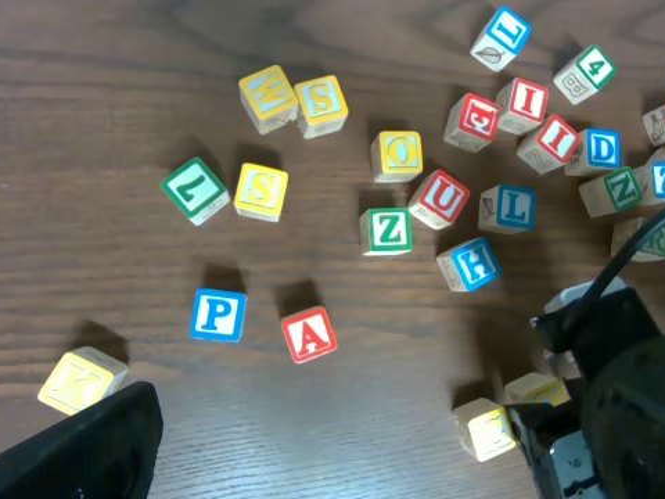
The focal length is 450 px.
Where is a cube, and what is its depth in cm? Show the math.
Pixel: (322, 115)
Endpoints: (313, 79), (327, 133)
Apparent span = √((327 - 313)² + (133 - 79)²) = 56 px
Real span ≈ 3.7 cm
Depth = focal length · real span / apparent span = 450 · 3.7 / 56 = 29.7 cm
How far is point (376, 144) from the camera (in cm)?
32.4
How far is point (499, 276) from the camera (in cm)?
35.7
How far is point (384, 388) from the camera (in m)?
0.328
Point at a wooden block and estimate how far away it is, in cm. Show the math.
Pixel: (269, 103)
Endpoints: (256, 74), (281, 125)
Apparent span = √((281 - 256)² + (125 - 74)²) = 57 px
Real span ≈ 3.6 cm
Depth = focal length · real span / apparent span = 450 · 3.6 / 57 = 28.4 cm
